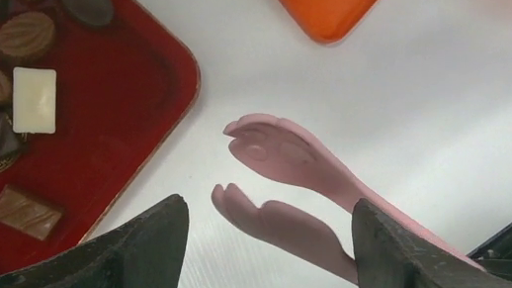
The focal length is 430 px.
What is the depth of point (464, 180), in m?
0.449
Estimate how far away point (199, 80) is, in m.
0.286
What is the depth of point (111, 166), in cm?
27.3
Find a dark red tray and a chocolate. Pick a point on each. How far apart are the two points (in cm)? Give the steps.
Dark red tray: at (128, 72), depth ≈ 27.8 cm
Chocolate: at (26, 213), depth ≈ 23.9 cm
Offset across the image ≈ 9.7 cm
Depth offset = 27.8 - 23.9 = 3.9 cm
Straight-line distance = √(offset across the image² + depth offset²) = √(9.7² + 3.9²) = 10.5 cm
